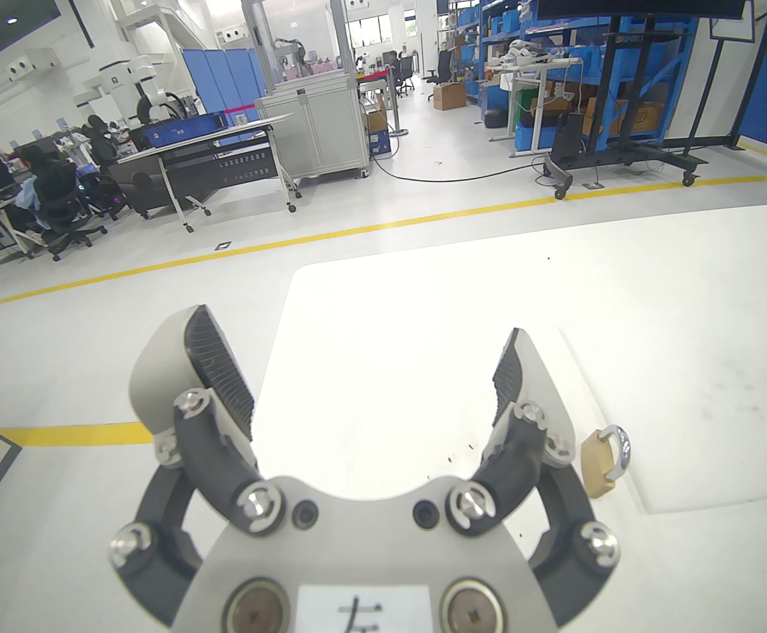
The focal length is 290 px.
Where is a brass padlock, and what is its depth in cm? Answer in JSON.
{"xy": [600, 469], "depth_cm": 20.7}
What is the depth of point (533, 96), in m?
2.830
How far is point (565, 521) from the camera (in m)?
0.068
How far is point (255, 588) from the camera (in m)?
0.048
